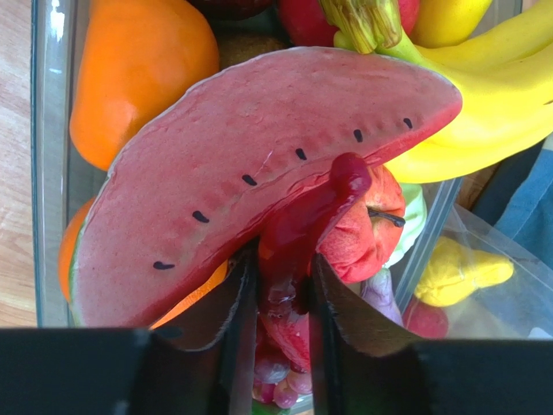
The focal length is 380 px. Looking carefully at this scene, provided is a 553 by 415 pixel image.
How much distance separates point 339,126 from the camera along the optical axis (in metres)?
0.132

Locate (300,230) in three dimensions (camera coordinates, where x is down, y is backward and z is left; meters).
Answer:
(0.007, -0.121, -0.008)

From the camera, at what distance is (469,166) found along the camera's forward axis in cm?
20.7

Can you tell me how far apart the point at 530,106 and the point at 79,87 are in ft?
0.638

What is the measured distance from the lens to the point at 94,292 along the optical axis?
109 mm

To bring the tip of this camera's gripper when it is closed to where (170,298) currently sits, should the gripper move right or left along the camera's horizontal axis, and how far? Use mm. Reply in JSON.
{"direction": "left", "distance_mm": 34}

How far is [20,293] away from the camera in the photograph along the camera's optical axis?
25.9 centimetres

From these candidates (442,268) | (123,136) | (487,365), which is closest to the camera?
(487,365)

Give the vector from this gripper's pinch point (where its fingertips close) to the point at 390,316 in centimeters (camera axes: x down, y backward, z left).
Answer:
(6.1, -12.5, -8.2)

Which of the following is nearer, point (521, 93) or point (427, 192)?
point (521, 93)

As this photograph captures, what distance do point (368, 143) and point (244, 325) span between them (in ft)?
0.266

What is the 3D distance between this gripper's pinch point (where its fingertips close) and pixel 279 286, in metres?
0.025

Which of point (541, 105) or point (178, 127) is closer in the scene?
point (178, 127)

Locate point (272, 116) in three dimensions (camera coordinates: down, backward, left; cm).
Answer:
(-3.2, -13.4, 0.1)

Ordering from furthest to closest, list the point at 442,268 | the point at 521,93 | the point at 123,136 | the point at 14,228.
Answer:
the point at 442,268
the point at 14,228
the point at 521,93
the point at 123,136

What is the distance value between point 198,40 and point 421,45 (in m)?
0.121

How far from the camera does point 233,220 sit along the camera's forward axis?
0.117m

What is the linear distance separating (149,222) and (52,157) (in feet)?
0.227

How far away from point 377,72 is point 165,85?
0.267 ft

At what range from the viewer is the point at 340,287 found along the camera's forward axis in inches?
3.97

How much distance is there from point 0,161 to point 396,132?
0.733ft

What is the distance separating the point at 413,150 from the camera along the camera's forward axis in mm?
189

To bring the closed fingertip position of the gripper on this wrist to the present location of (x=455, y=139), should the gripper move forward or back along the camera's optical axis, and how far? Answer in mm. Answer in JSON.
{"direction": "forward", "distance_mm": 26}

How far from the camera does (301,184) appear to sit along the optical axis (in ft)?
0.412

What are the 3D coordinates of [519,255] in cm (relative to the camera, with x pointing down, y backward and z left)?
(4.1, -30.9, -20.7)

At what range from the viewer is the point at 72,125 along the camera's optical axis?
15.1 centimetres
